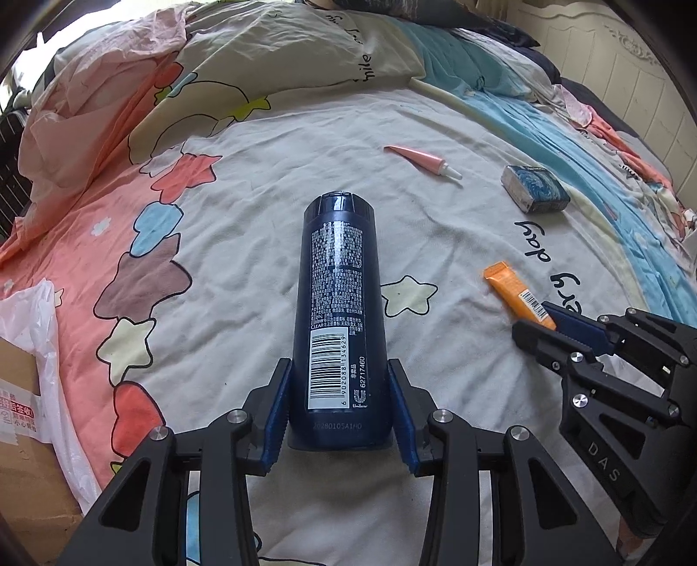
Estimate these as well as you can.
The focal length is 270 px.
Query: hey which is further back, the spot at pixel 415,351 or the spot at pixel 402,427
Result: spot at pixel 415,351
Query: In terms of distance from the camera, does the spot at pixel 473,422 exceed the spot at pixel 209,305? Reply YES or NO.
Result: NO.
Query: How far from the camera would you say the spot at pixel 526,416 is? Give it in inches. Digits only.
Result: 4.3
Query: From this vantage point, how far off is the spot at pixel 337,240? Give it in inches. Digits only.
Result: 5.0
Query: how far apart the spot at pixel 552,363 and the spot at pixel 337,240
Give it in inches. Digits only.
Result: 4.9
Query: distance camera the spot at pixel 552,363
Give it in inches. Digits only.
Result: 3.9
